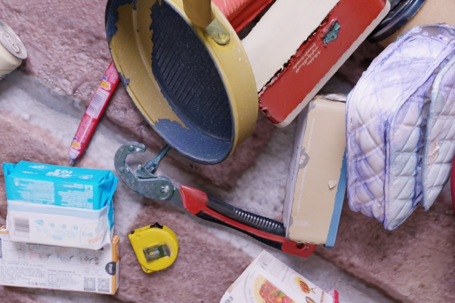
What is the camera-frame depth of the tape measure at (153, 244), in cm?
74.4
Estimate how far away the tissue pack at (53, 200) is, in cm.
71.3
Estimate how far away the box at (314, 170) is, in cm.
67.4
